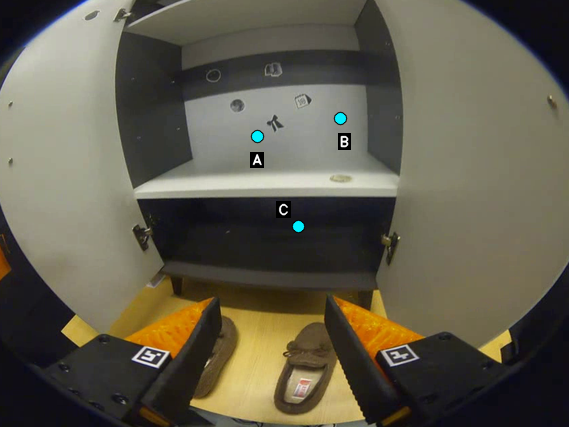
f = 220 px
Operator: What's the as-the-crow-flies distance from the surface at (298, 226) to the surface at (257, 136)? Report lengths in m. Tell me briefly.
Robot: About 0.291 m.
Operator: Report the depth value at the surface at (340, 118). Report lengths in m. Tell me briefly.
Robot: About 0.482 m.
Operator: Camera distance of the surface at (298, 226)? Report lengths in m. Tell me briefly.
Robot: Around 0.550 m.
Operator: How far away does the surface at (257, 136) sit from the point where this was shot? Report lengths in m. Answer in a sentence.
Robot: I'd say 0.530 m.
